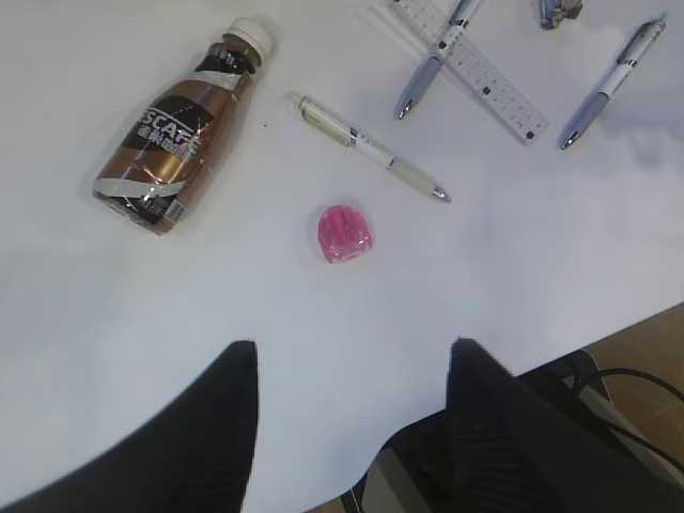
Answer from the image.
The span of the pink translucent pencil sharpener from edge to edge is 3.8 cm.
